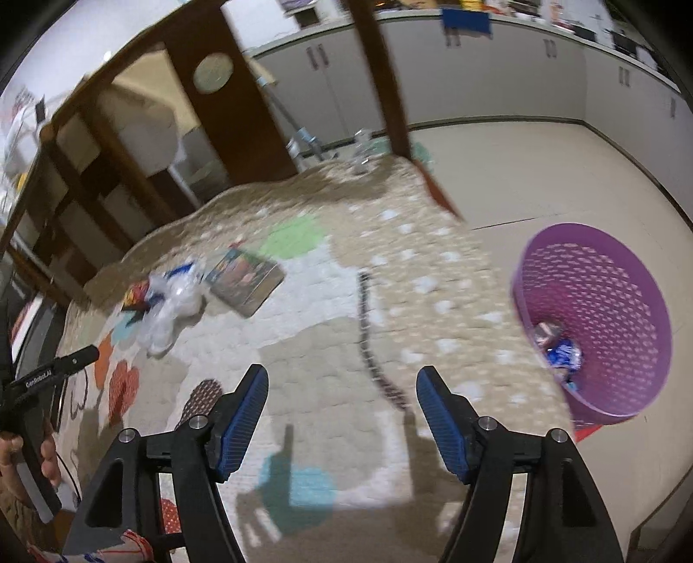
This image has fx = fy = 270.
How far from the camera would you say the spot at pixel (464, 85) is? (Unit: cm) around 104.1 cm
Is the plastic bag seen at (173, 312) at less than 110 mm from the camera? no
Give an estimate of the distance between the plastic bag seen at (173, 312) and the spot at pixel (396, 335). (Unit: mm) around 229 mm
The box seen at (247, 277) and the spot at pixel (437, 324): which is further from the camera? the box seen at (247, 277)
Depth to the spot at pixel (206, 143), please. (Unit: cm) around 121.8 cm
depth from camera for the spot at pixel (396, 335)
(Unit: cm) around 18.8 cm
